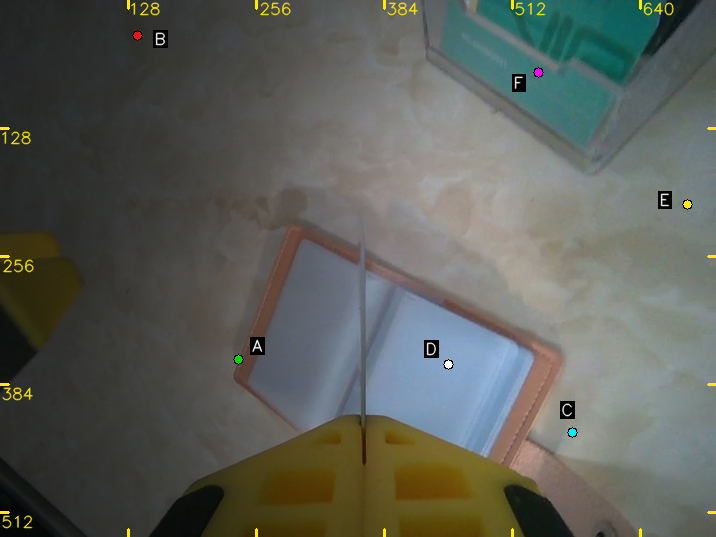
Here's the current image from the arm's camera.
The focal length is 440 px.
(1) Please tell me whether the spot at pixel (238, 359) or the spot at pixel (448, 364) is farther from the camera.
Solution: The spot at pixel (238, 359).
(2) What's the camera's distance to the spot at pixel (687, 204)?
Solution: 170mm.
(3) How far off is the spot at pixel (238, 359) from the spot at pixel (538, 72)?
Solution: 224mm.
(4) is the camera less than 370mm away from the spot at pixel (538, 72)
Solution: Yep.
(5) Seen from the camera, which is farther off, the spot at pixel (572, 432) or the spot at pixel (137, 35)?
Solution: The spot at pixel (137, 35).
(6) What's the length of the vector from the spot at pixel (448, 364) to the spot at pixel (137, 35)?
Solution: 353mm.
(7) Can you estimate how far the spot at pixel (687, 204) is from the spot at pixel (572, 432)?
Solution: 103mm.
